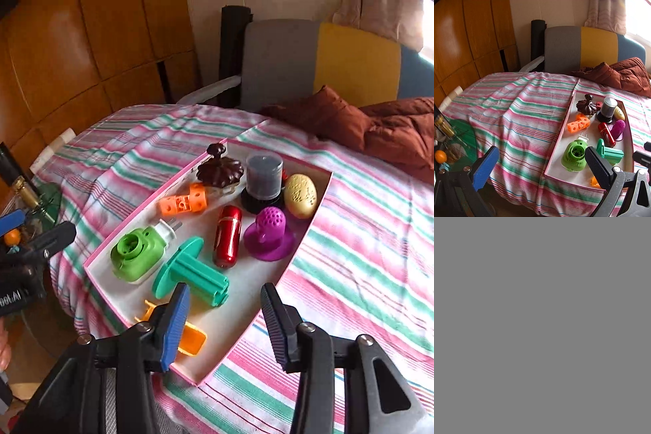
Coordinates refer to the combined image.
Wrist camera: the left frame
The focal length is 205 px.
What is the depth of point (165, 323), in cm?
7.7
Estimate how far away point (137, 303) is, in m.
0.201
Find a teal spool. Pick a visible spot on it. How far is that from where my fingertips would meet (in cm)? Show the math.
Where the fingertips would meet: pixel (226, 289), depth ~ 12.9 cm
Teal spool: pixel (193, 271), depth ~ 18.1 cm
Forward = object depth - fingertip depth = 18.1 - 12.9 = 5.2 cm
Right of the fingertips ~ -3.0 cm
Down from the fingertips ~ -0.2 cm
Total distance = sqrt(forward**2 + right**2 + down**2) = sqrt(5.2**2 + (-3.0)**2 + (-0.2)**2) = 6.0 cm
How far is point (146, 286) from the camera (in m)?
0.212
